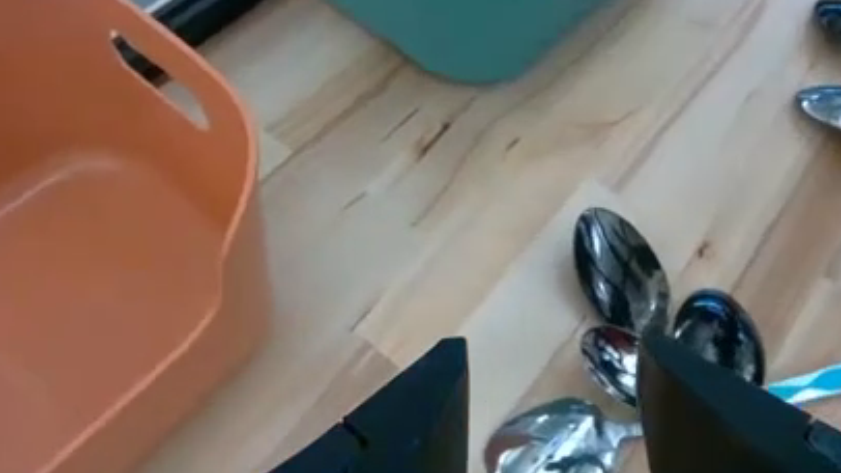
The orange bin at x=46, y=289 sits 0.309 metres from the camera.
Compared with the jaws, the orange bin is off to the left.
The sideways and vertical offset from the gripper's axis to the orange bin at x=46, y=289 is 0.218 metres to the left and 0.067 metres down.
